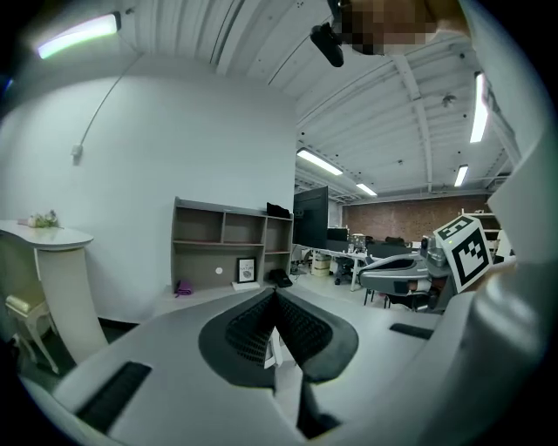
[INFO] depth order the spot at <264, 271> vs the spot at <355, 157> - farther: The spot at <355, 157>
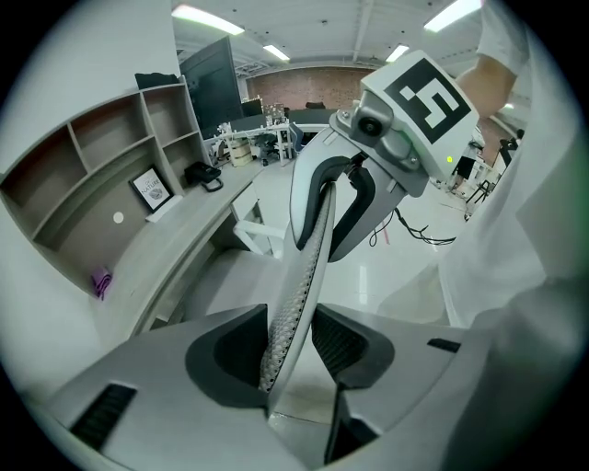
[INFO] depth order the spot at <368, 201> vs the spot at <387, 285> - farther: The spot at <387, 285>
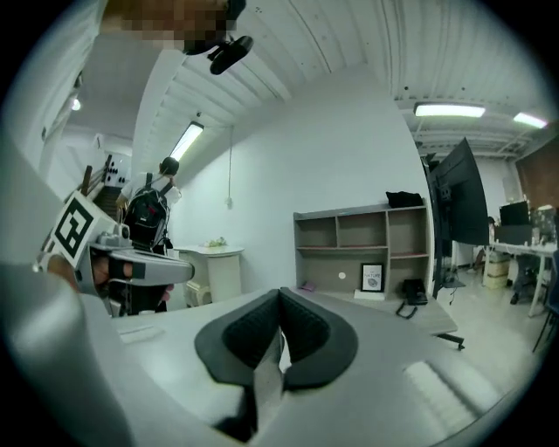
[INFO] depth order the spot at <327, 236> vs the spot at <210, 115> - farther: The spot at <210, 115>
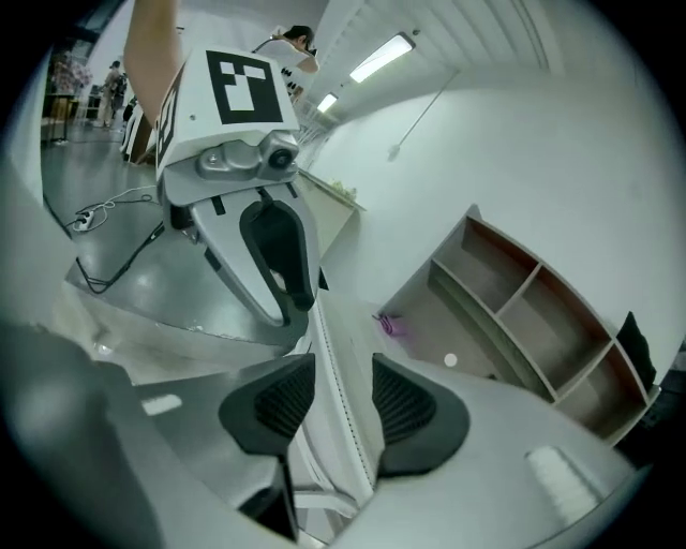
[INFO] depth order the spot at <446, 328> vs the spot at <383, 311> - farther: The spot at <383, 311>
